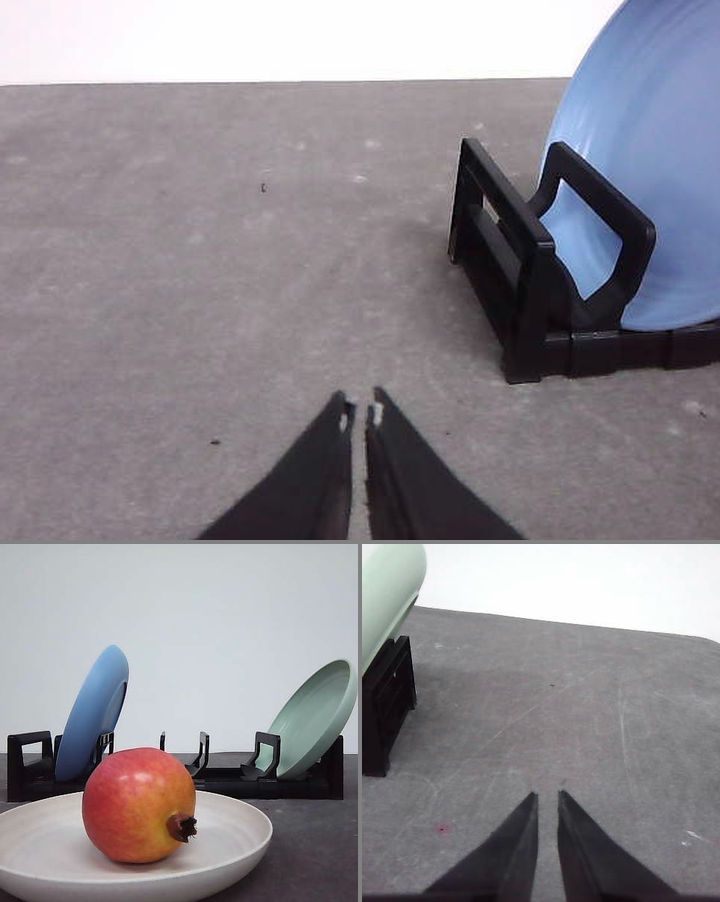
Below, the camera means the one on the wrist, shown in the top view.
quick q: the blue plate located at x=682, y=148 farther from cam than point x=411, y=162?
No.
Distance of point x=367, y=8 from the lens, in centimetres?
The depth is 65.7 centimetres.
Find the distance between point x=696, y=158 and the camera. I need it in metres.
0.302 metres from the camera.
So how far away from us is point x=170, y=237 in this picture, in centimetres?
39.9 centimetres or so.
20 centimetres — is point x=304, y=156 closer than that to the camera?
No.
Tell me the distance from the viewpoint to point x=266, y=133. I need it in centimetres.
It's roughly 55.7 centimetres from the lens.
